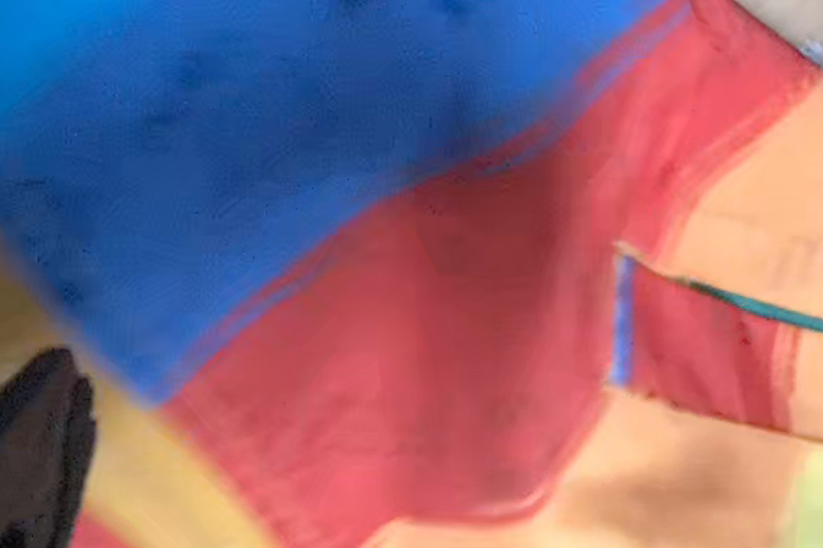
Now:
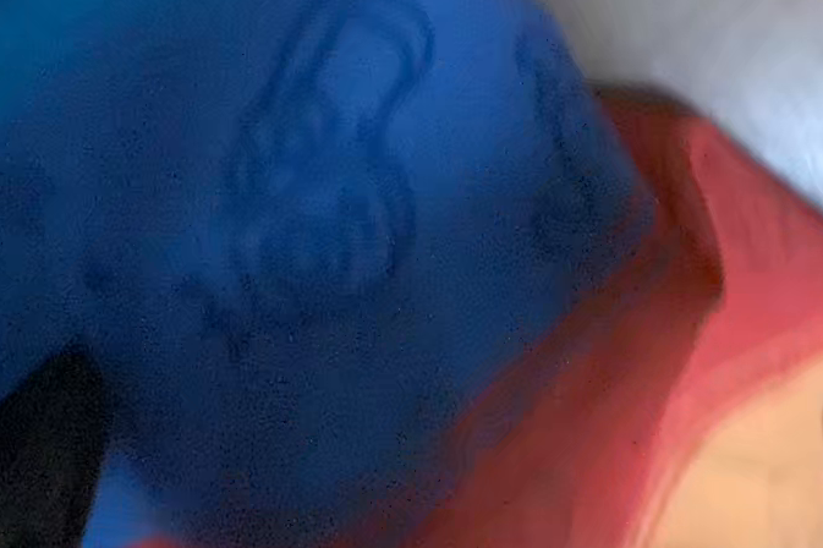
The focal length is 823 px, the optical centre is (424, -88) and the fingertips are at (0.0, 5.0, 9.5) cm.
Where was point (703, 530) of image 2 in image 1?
[701, 261]
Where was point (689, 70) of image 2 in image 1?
out of view
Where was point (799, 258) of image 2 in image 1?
[761, 61]
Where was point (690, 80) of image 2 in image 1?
out of view
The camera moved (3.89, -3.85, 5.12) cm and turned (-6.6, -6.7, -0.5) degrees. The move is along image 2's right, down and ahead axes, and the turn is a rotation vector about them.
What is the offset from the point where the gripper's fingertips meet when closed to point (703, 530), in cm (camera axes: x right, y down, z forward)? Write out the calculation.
Match in image 1: (701, 261)
Lens distortion: small
Corrected for the turn = (701, 261) rotated by (6.6, 6.7, 0.5) degrees = (796, 170)
Shift in y = 170 - 530 = -360 px
Pixels from centre = 170 - (-88) = 258 px
Depth = (focal length · move down - pixels from centre · move ahead) / shift = (823 · (-3.85) - 258 · 5.12) / (-360) = (-3168.55 - 1320.96) / (-360) = -4489.51 / (-360) = 12.5 cm
Right of the camera ≈ 4.2 cm
Down from the camera ≈ 8.8 cm
Offset = (right, down, depth) - fingertips = (4.2, 8.8, 12.5) - (0.0, 5.0, 9.5) = (4.2, 3.8, 3.0) cm
Between the fingers? no
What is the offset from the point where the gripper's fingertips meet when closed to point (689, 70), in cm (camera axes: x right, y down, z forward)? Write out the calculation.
Match in image 1: out of view, so can't triangulate
Estimated depth ≈ 13.0 cm
Right of the camera ≈ 4.2 cm
Down from the camera ≈ 2.3 cm
Offset = (right, down, depth) - fingertips = (4.2, 2.3, 13.0) - (0.0, 5.0, 9.5) = (4.2, -2.7, 3.5) cm
Between the fingers? no
